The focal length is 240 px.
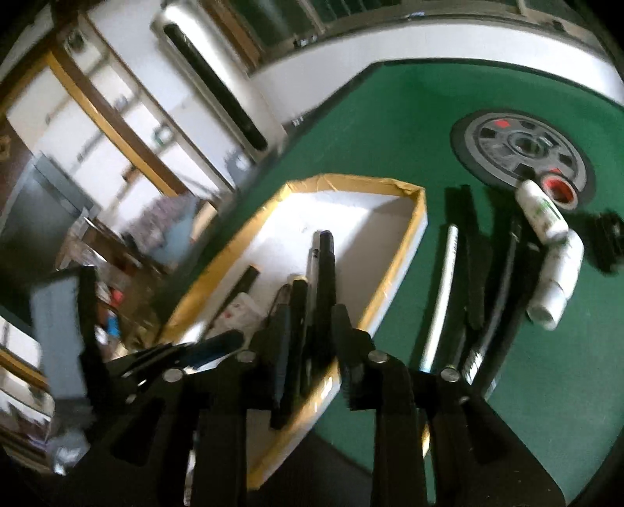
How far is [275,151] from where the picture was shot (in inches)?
17.65

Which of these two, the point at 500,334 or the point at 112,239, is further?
the point at 112,239

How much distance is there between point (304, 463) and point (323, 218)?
0.249 metres

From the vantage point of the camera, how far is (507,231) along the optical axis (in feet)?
0.539

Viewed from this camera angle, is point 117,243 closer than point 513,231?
No

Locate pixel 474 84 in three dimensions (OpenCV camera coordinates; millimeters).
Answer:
(334, -347, 303)

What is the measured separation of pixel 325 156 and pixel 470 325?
314 mm

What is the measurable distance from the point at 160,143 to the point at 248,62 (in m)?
0.946

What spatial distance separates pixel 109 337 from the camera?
1.154m

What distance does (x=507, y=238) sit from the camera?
0.529 feet

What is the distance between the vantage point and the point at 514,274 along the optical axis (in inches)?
5.30

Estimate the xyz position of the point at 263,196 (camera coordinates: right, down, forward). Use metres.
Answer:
(-0.073, -0.094, 0.370)

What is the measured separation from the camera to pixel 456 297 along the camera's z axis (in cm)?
16.3

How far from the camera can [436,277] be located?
181mm

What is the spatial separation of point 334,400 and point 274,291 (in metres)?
0.126

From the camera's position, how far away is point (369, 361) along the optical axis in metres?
0.078

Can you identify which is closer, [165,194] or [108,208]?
[108,208]

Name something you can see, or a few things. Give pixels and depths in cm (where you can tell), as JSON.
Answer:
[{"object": "long black tube", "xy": [325, 273], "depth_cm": 20.6}, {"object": "thin white rod", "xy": [442, 296], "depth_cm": 16.5}, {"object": "green table", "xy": [390, 129], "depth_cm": 32.4}, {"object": "red-ringed roll", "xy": [557, 188]}, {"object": "round grey disc", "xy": [518, 148]}]
